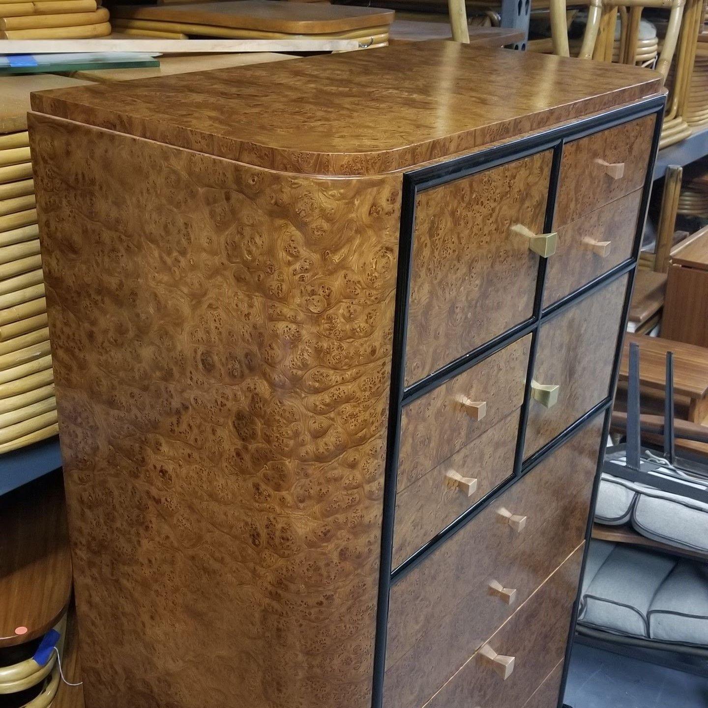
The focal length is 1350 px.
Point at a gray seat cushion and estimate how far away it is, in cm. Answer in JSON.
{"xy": [624, 590], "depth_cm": 344.8}
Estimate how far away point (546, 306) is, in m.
2.368
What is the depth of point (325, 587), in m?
2.112
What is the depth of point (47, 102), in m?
2.117
